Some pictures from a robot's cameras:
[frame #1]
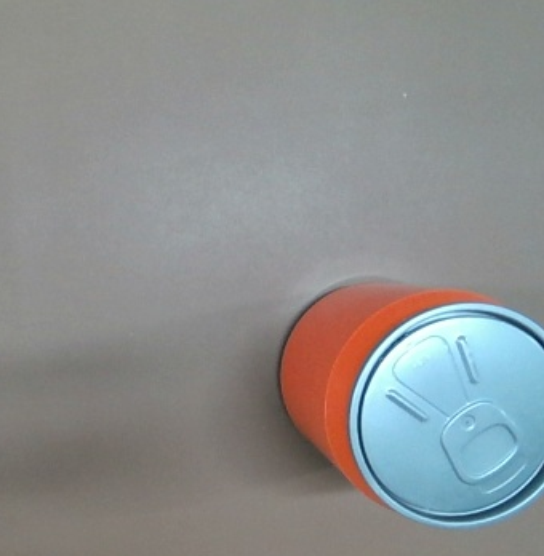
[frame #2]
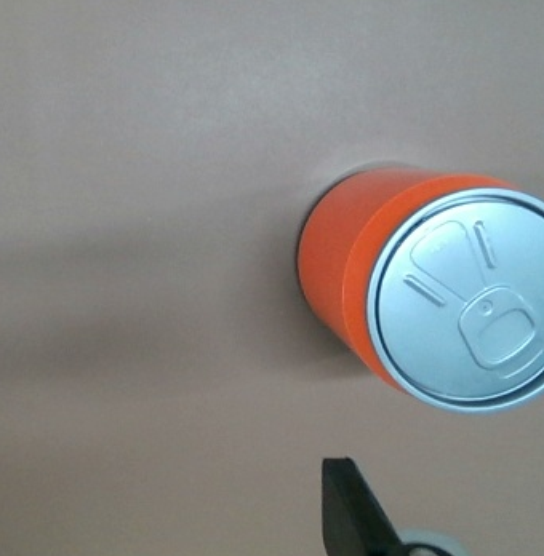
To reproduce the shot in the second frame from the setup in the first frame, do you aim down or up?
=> Down
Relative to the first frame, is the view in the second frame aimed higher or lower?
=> Lower
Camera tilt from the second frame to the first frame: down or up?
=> Up
